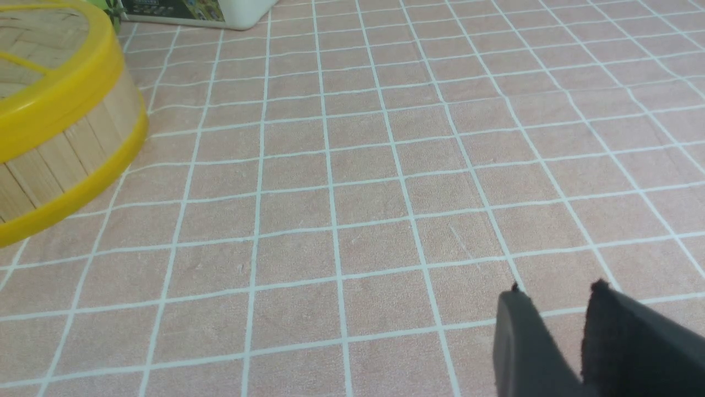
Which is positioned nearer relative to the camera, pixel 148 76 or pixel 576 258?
pixel 576 258

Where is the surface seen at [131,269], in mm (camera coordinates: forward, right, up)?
(291, -134, -36)

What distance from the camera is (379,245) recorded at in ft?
0.960

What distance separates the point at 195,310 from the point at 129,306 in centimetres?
3.8

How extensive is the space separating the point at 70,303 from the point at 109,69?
0.523 ft

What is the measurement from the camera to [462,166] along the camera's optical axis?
340mm

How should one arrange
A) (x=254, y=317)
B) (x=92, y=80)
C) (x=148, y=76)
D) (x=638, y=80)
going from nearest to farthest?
1. (x=254, y=317)
2. (x=92, y=80)
3. (x=638, y=80)
4. (x=148, y=76)

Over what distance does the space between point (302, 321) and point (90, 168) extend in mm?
188

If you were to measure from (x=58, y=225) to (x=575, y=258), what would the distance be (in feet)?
1.046

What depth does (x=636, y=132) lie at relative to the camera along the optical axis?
0.354m

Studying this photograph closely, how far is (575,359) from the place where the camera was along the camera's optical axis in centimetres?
23.4

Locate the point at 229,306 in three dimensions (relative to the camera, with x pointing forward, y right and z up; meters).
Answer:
(0.268, -0.071, -0.053)

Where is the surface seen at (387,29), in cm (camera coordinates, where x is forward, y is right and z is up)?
(50.4, 2.5, 17.9)

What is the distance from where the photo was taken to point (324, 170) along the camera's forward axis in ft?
1.141

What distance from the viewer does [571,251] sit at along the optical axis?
0.281 metres

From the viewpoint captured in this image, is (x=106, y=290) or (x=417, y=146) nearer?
(x=106, y=290)

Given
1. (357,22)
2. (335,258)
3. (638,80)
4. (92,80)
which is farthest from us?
(357,22)

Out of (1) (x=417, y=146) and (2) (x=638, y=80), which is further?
(2) (x=638, y=80)

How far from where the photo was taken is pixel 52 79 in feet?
0.987

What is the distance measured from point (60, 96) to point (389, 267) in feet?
0.726

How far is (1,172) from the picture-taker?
0.950ft

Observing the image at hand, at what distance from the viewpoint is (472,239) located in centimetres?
29.2

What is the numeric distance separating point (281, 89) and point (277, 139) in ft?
0.245
